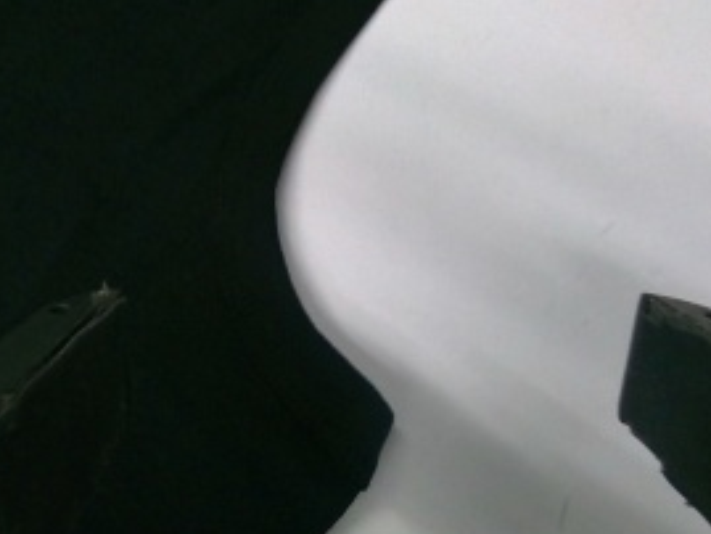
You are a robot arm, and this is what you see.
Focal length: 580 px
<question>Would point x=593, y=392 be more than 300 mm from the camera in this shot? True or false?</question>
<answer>False.</answer>
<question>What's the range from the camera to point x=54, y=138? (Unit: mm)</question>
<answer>167</answer>
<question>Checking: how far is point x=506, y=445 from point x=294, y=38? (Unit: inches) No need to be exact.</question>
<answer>5</answer>
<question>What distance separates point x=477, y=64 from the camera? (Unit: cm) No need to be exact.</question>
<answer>17</answer>
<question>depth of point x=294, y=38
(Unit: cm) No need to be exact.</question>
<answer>17</answer>
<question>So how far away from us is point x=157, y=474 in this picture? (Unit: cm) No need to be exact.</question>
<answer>13</answer>
